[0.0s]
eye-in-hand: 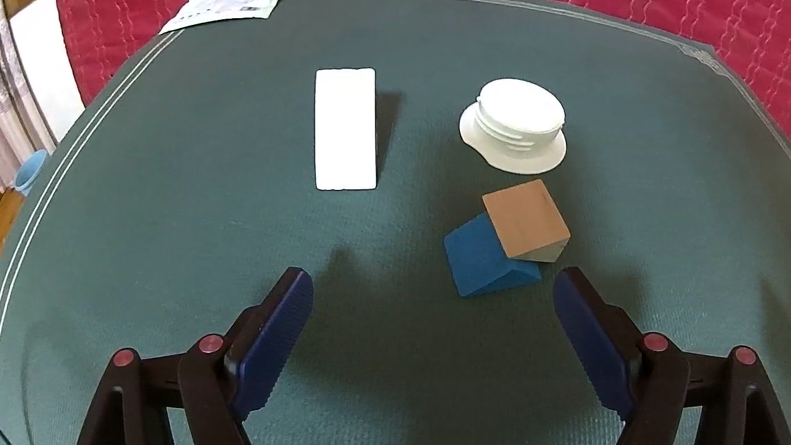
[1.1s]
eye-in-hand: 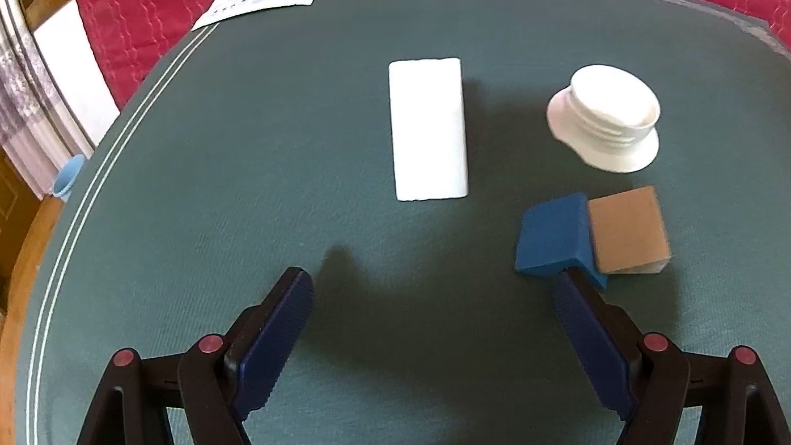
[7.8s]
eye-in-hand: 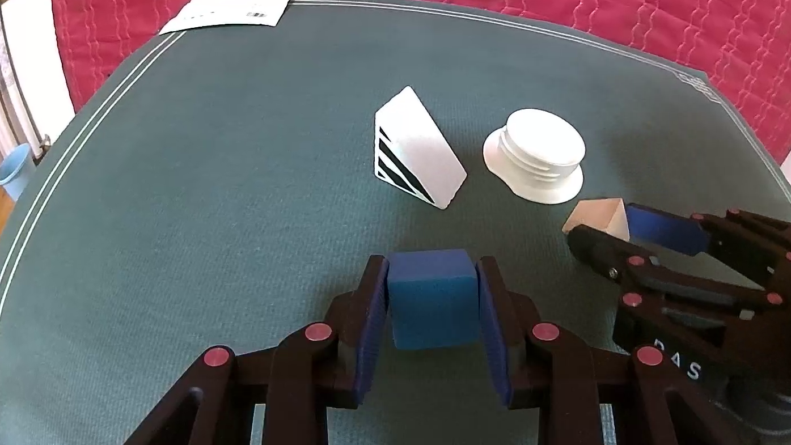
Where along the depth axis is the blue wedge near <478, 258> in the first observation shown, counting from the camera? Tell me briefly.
It's about 13.7 cm away.
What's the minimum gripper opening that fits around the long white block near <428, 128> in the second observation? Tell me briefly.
It measures about 3.1 cm.
